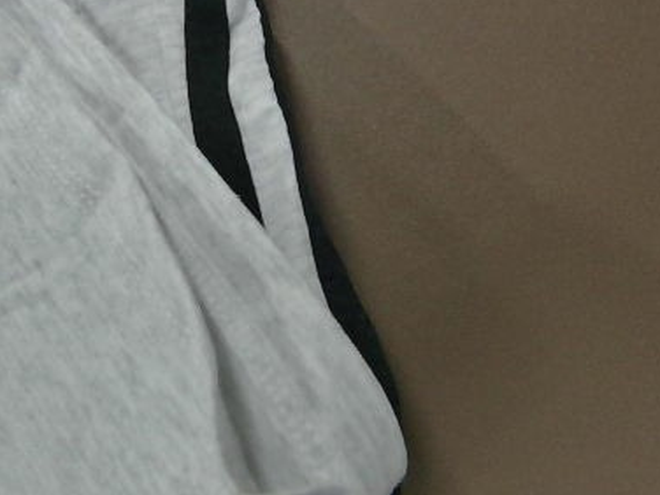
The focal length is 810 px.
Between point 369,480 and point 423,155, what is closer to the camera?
point 369,480

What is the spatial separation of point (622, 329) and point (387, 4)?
0.10 metres

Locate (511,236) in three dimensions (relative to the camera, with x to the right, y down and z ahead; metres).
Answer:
(0.045, -0.003, 0.210)

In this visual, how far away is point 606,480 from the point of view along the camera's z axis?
0.682ft

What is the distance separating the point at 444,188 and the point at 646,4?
0.226ft

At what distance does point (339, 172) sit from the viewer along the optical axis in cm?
21.1

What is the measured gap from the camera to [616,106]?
210 mm

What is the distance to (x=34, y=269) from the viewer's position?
208 mm

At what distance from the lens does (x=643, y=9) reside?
0.689 ft

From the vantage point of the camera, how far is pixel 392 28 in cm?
21.2

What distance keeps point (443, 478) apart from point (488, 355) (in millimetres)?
32

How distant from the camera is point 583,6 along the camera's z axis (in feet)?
0.69

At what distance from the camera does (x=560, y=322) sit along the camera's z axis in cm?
20.9

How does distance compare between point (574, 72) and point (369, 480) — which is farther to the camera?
point (574, 72)

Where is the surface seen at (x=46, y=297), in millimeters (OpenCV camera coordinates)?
(-73, 13, 206)

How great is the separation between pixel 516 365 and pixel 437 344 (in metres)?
0.02

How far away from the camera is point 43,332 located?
206 millimetres

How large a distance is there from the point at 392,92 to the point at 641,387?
95 mm

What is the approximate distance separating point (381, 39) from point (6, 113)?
102 mm

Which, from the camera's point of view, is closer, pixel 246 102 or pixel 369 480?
pixel 369 480

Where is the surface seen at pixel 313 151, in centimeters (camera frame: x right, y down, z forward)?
(-0.4, -2.5, 21.1)
